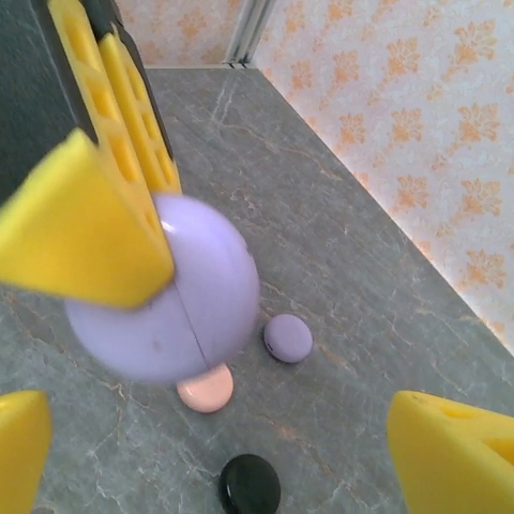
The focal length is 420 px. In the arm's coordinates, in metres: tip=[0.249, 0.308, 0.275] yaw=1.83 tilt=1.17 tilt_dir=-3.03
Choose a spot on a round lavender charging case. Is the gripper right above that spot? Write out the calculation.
Round lavender charging case: at (166, 290)
Spot straight below the gripper: below the picture
Offset right in the picture ~ -0.017 m
Offset up in the picture ~ 0.023 m
Picture right, in the arm's axes = (cos(yaw), sin(yaw)) = (cos(1.83), sin(1.83)) = (-0.256, 0.967)
Picture up, in the arm's axes = (-sin(yaw), cos(yaw)) = (-0.967, -0.256)
Move = offset right * picture right + offset up * picture up = -0.017 * (-0.256, 0.967) + 0.023 * (-0.967, -0.256) = (-0.018, -0.022) m
Goal = tip + move = (0.249, 0.308) + (-0.018, -0.022) = (0.231, 0.286) m
Length of the move = sqrt((-0.018)**2 + (-0.022)**2) = 0.028 m
Lined up (within 0.02 m)? 0.028 >= 0.02, so no
